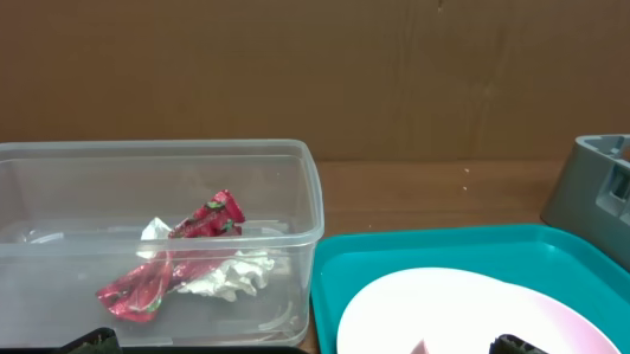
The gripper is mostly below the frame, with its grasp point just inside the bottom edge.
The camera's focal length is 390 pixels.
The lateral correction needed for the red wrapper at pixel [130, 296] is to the left.
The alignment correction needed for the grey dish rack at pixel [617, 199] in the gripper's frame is 31.4 cm to the right and 8.4 cm down.
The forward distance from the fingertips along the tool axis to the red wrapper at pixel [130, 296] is 14.5 cm.
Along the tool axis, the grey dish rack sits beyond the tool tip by 28.3 cm.
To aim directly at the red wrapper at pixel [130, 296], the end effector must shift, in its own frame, down.
